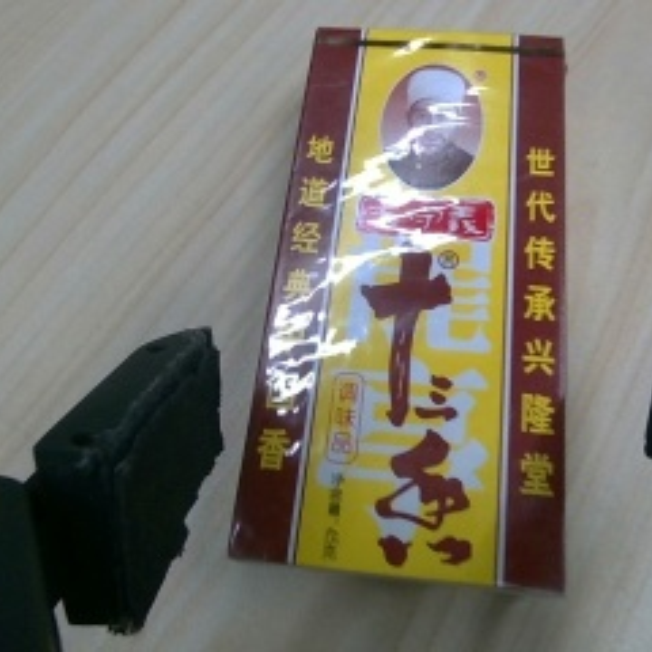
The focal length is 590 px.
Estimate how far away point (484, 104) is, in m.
0.130
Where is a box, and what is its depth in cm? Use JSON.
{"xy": [400, 476], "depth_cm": 10.6}
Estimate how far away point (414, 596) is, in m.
0.121
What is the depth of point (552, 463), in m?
0.105
